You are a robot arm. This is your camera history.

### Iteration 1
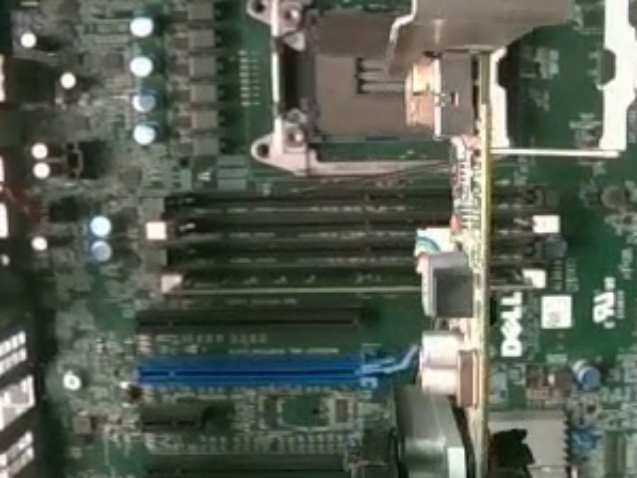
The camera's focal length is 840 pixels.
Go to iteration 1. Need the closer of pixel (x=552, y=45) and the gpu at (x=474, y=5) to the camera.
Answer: The gpu at (x=474, y=5).

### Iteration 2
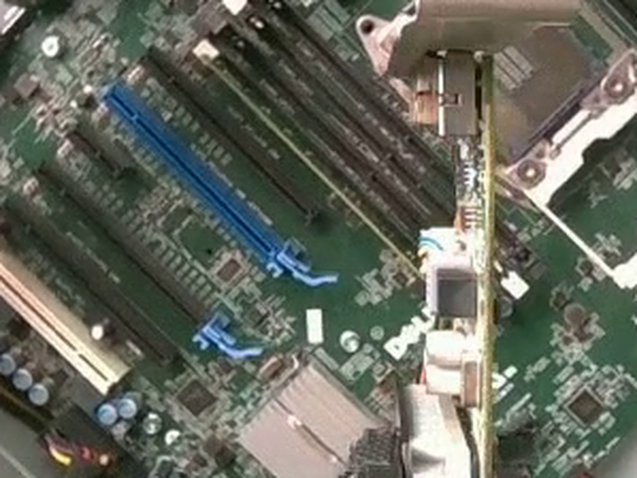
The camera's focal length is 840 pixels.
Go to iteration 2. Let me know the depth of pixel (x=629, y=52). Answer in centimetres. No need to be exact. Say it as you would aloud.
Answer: Thirty-one centimetres.
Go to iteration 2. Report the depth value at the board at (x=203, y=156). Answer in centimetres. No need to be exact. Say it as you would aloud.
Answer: Thirty-three centimetres.
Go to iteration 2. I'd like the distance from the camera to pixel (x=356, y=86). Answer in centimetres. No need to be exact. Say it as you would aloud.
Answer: Thirty-two centimetres.
